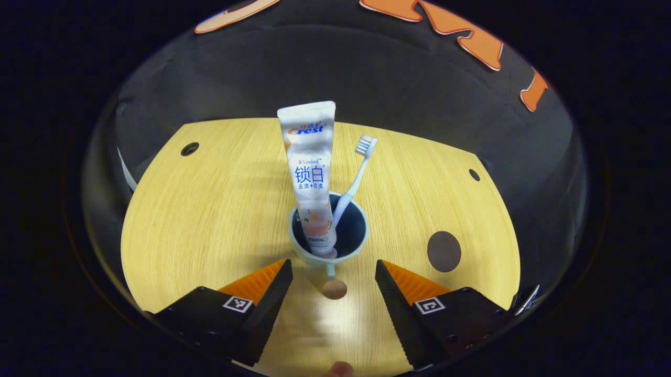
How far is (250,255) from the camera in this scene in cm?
19.2

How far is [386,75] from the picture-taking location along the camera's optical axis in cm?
26.8

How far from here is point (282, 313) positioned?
151mm

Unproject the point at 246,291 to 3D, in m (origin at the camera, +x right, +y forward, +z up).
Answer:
(-0.061, 0.083, -0.077)

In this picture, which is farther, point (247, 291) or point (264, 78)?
point (264, 78)

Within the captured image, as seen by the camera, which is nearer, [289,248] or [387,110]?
[289,248]

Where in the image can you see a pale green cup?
[301, 251]

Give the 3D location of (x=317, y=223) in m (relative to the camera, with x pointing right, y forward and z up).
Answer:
(-0.014, 0.132, -0.029)

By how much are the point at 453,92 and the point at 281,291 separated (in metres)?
0.54

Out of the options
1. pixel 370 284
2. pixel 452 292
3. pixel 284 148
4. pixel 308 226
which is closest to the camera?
pixel 452 292

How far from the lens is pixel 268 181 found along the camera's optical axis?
26.7 cm

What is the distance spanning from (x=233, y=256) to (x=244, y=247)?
2.4cm

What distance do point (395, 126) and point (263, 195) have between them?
387mm

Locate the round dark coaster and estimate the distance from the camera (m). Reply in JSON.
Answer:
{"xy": [444, 251], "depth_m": 0.234}

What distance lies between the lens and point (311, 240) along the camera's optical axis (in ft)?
0.46

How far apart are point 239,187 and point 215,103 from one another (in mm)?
311

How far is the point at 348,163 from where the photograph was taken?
12.66 inches

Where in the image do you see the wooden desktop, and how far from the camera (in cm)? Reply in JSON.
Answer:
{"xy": [209, 209], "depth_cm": 21.5}

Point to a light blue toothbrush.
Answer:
(344, 203)

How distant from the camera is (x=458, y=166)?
39.6 centimetres

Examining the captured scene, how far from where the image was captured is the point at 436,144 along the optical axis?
0.44 metres

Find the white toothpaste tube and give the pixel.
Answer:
(309, 167)
